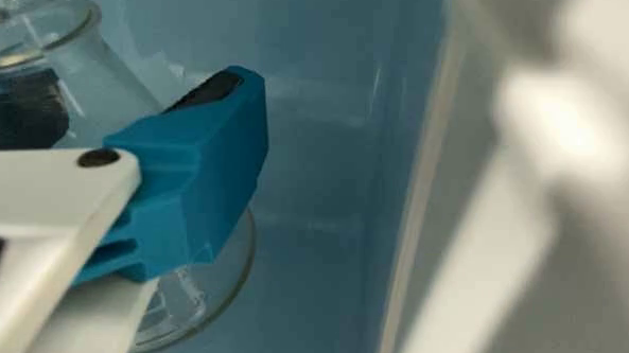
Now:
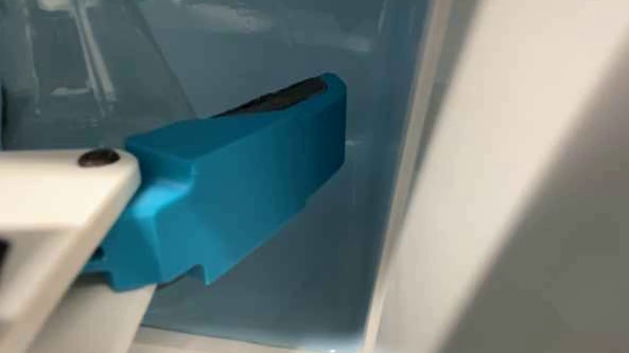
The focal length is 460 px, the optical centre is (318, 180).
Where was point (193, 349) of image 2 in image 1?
out of view
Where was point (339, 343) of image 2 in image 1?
out of view
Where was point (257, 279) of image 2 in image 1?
out of view
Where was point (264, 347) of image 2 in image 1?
out of view
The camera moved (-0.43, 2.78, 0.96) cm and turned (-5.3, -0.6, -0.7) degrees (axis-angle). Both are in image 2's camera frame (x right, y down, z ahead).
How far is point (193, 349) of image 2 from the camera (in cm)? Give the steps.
In image 1: out of view, so can't triangulate
Depth by eye ≈ 16.3 cm
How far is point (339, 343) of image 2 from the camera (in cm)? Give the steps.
In image 1: out of view, so can't triangulate
Depth by eye ≈ 16.5 cm
